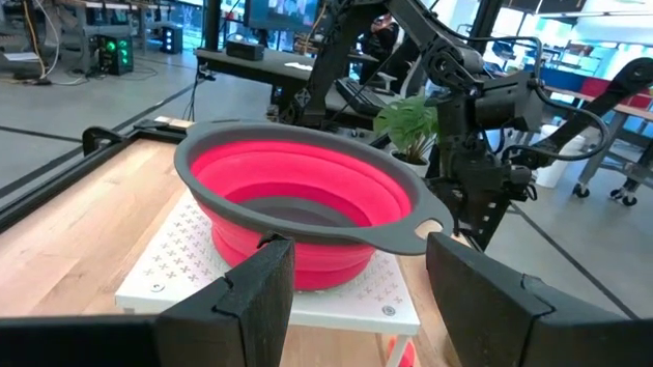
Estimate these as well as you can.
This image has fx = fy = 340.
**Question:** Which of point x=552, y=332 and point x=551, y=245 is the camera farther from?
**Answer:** Point x=551, y=245.

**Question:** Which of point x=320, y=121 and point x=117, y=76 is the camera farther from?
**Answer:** Point x=117, y=76.

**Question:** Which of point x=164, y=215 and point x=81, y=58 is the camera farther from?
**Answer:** Point x=81, y=58.

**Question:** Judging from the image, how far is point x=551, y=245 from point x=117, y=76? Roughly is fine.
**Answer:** 17 feet.

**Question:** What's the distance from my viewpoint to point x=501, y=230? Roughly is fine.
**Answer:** 9 feet.

